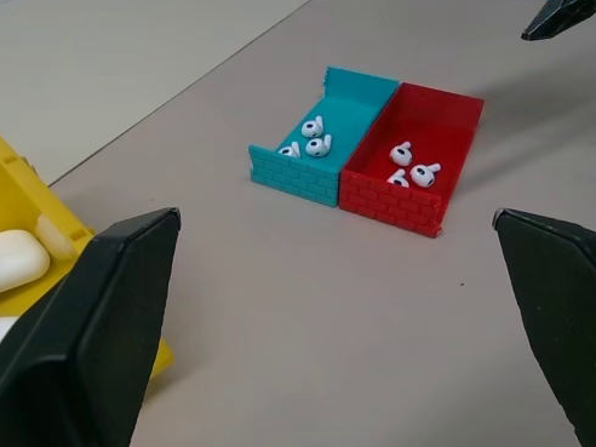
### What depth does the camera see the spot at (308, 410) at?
0.230 m

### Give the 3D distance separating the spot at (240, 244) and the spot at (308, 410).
0.118 m

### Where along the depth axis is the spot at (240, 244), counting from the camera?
0.311 m

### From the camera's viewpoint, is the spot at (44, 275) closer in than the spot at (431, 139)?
Yes

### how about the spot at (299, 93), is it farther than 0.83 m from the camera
No

